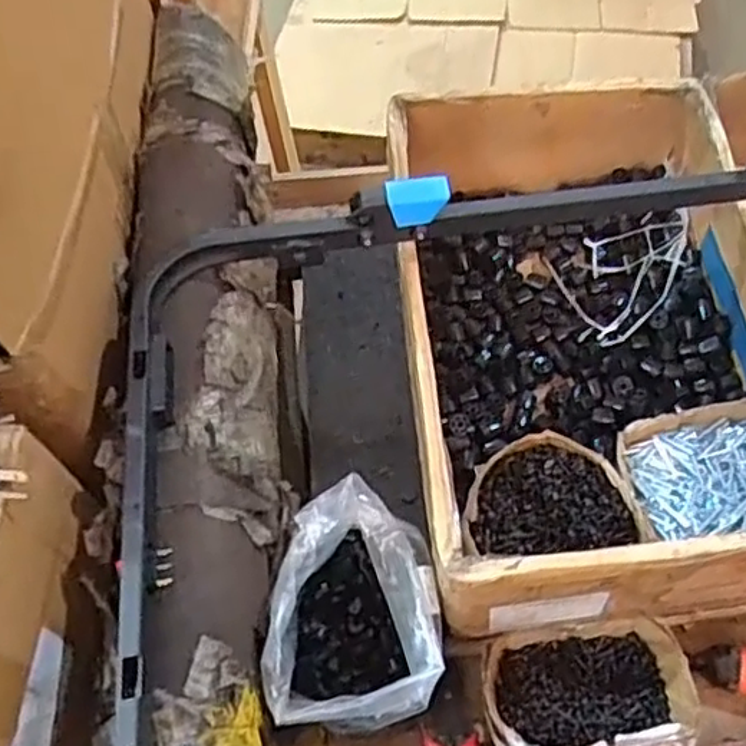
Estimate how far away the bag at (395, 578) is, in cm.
71.0
